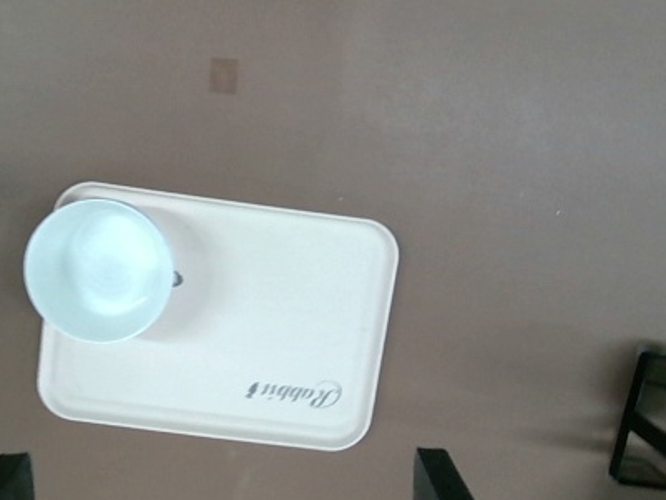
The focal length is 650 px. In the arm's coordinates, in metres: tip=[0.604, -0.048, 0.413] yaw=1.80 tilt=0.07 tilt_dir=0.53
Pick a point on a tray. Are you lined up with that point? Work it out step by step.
Tray: pixel (263, 346)
Going straight down, the gripper lands at: (246, 218)
Gap right in the image ~ 0.012 m
Gap up in the image ~ -0.118 m
Image right, in the arm's axes = (cos(yaw), sin(yaw)) = (cos(1.80), sin(1.80)) = (-0.227, 0.974)
Image up, in the arm's axes = (-sin(yaw), cos(yaw)) = (-0.974, -0.227)
Move = gap right * image right + gap up * image up = 0.012 * (-0.227, 0.974) + (-0.118) * (-0.974, -0.227) = (0.112, 0.038) m
Goal = tip + move = (0.604, -0.048) + (0.112, 0.038) = (0.716, -0.010) m
Distance to move = sqrt(0.112**2 + 0.038**2) = 0.118 m
Lined up (within 0.02 m)? 0.118 >= 0.02, so no
